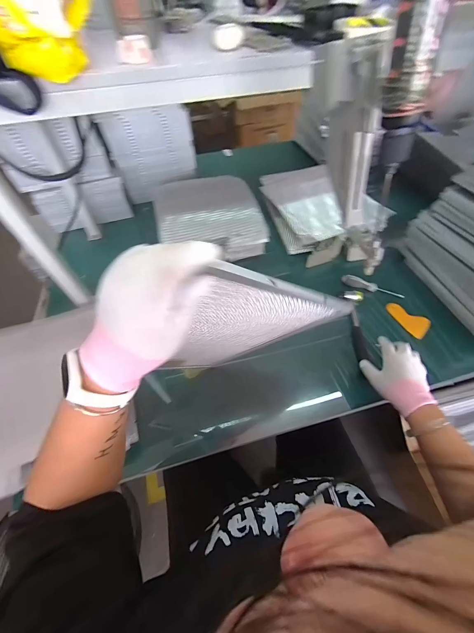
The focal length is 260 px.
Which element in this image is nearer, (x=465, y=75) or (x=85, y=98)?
(x=85, y=98)

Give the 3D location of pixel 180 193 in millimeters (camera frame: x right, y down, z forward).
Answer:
(-224, -488, 1028)

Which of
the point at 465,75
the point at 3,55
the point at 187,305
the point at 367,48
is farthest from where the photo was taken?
the point at 465,75

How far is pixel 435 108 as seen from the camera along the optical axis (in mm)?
1399

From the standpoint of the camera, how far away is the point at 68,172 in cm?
70.4

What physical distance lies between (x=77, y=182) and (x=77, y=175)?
0.021m

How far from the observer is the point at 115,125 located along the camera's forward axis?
2.476ft

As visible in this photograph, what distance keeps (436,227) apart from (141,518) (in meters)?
1.295

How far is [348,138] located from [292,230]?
1.517ft

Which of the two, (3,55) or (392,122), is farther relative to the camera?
(3,55)

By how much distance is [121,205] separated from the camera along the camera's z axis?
2.839ft

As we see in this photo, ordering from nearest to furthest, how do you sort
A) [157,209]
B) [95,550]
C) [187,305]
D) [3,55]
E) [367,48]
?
[187,305], [367,48], [95,550], [3,55], [157,209]

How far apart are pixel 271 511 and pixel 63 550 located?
0.215m

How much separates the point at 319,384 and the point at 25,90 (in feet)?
2.528

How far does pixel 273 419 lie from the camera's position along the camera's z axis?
723 mm

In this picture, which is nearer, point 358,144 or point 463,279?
point 358,144

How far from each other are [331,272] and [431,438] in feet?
1.573

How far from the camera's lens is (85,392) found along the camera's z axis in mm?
221

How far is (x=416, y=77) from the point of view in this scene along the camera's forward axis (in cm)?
20.9

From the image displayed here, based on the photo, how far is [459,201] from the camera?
56.2 cm

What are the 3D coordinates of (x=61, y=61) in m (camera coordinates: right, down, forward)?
(-0.223, -0.323, 0.327)

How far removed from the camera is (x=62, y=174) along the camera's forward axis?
0.706 metres

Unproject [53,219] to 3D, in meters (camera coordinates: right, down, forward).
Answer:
(-0.603, -0.319, 0.849)
